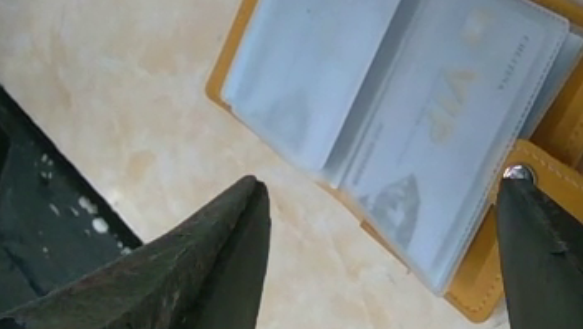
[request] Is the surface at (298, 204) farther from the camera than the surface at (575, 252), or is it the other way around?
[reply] The surface at (298, 204)
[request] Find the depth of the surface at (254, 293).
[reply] 13.7 centimeters
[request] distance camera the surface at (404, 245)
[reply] 23.7 centimeters
